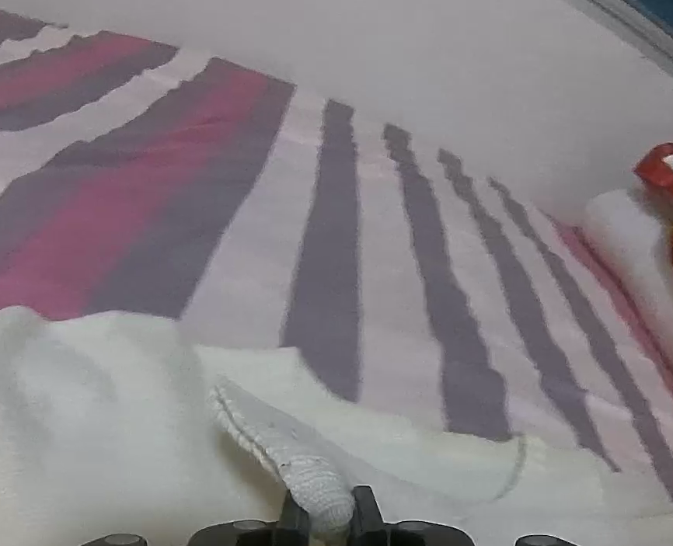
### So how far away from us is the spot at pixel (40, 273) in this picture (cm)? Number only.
28.7

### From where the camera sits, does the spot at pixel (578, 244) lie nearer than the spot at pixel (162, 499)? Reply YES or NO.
NO.

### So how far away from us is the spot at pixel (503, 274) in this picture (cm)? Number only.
59.7

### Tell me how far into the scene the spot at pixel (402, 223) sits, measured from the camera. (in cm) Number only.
59.3

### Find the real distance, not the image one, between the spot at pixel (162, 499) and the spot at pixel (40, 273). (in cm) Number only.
15.9

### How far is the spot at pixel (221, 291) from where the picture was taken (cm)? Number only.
34.4

